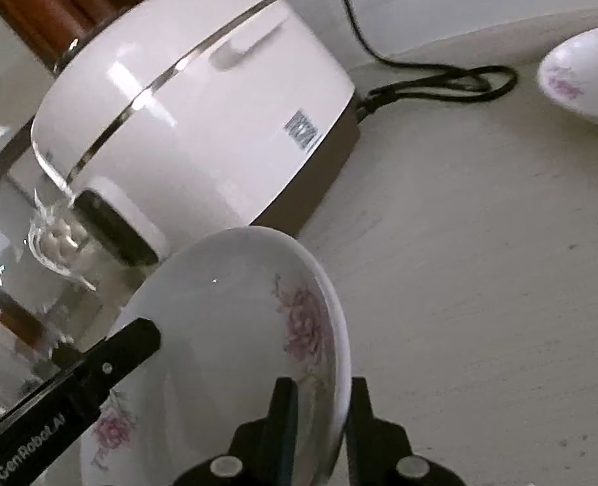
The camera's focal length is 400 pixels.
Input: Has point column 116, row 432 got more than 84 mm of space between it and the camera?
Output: yes
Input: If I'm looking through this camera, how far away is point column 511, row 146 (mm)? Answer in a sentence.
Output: That's 232 mm.
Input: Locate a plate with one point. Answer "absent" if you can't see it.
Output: column 224, row 339
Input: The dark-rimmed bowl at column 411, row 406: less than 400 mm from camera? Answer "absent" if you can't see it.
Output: absent
